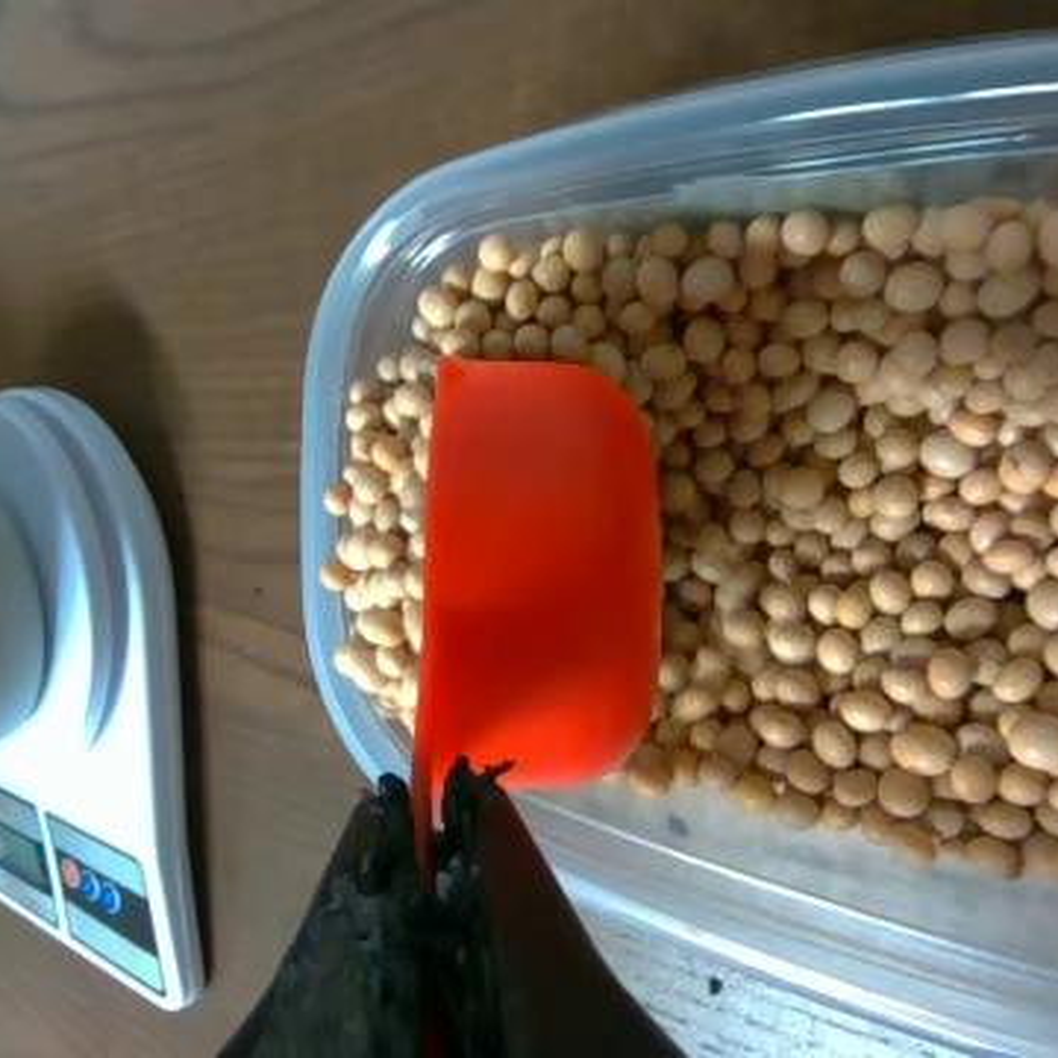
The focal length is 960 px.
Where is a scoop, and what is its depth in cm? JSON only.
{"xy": [542, 603], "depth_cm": 11.6}
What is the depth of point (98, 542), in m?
0.308
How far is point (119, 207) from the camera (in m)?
0.335
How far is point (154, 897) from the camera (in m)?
0.326
